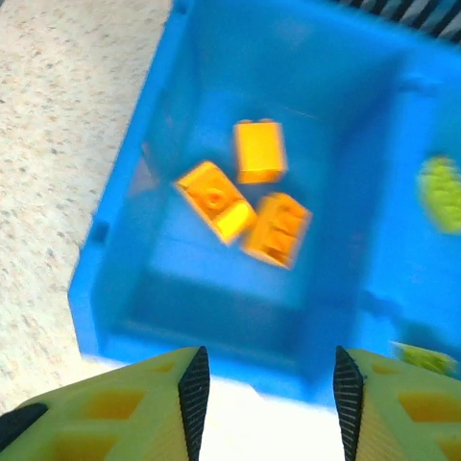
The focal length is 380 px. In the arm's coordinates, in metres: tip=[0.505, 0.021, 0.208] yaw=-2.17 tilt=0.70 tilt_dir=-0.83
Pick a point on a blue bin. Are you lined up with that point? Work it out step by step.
Blue bin: pixel (370, 98)
Spot straight below the gripper: (224, 326)
Gap right in the image: about 0.096 m
Gap up in the image: about 0.163 m
Image right, in the arm's axes = (cos(yaw), sin(yaw)) = (cos(-2.17), sin(-2.17)) = (-0.564, -0.826)
Image up, in the arm's axes = (-sin(yaw), cos(yaw)) = (0.826, -0.564)
Move = gap right * image right + gap up * image up = 0.096 * (-0.564, -0.826) + 0.163 * (0.826, -0.564) = (0.080, -0.171) m
Target = tip + move = (0.505, 0.021) + (0.080, -0.171) = (0.585, -0.150) m
Distance to move = sqrt(0.080^2 + (-0.171)^2) = 0.189 m
Lined up (within 0.02 m)? 0.189 >= 0.02, so no
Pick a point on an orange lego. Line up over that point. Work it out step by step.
Orange lego: pixel (206, 186)
Spot straight below the gripper: (224, 326)
Gap right in the image: about -0.019 m
Gap up in the image: about 0.104 m
Image right, in the arm's axes = (cos(yaw), sin(yaw)) = (cos(-2.17), sin(-2.17)) = (-0.564, -0.826)
Image up, in the arm's axes = (-sin(yaw), cos(yaw)) = (0.826, -0.564)
Move = gap right * image right + gap up * image up = -0.019 * (-0.564, -0.826) + 0.104 * (0.826, -0.564) = (0.097, -0.043) m
Target = tip + move = (0.505, 0.021) + (0.097, -0.043) = (0.602, -0.022) m
Distance to move = sqrt(0.097^2 + (-0.043)^2) = 0.106 m
Lined up to begin with (within 0.02 m)? 0.106 >= 0.02, so no
